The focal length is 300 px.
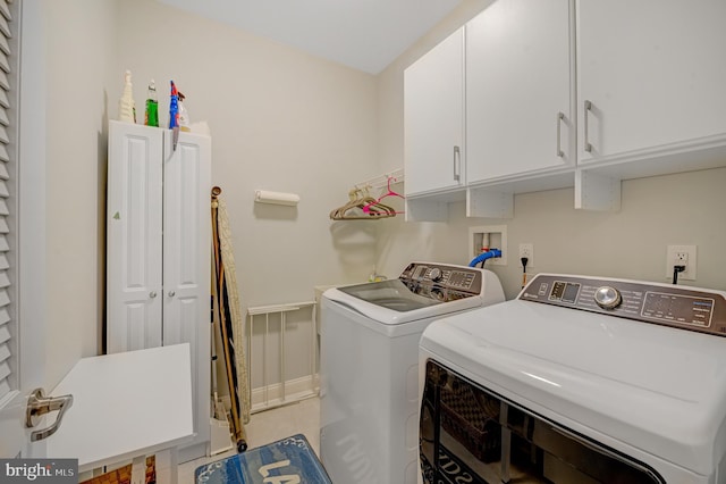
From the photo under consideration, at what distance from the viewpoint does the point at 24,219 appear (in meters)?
0.68

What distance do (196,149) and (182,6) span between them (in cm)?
113

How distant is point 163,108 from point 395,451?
2.37m

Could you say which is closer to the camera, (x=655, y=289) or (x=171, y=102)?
(x=655, y=289)

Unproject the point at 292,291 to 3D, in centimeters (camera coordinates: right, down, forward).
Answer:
(-59, 41, 246)

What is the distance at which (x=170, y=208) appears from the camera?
1658mm

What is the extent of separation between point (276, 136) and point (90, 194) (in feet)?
4.26

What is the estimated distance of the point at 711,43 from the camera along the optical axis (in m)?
0.77

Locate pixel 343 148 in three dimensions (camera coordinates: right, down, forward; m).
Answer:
(-0.18, -0.85, 2.69)

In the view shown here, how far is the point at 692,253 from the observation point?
1.06 metres

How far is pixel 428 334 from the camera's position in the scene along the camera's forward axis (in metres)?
1.00

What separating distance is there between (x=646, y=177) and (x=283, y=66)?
246 cm

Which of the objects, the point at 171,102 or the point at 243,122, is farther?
the point at 243,122

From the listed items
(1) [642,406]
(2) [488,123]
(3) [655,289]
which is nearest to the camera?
(1) [642,406]

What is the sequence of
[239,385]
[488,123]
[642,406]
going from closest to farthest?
[642,406] → [488,123] → [239,385]

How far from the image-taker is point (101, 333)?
5.21 ft

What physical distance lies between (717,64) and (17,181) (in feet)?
5.66

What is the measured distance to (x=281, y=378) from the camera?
2.42m

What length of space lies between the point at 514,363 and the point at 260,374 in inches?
84.0

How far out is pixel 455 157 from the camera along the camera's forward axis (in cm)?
150

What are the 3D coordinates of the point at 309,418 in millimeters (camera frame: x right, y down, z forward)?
(-401, 1314, 2205)

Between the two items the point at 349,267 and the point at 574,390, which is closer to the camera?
the point at 574,390

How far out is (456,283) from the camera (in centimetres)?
161
